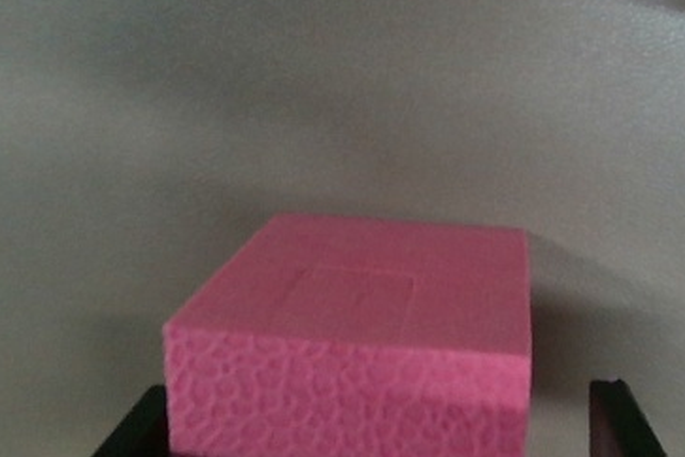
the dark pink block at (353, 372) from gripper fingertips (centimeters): 5.7
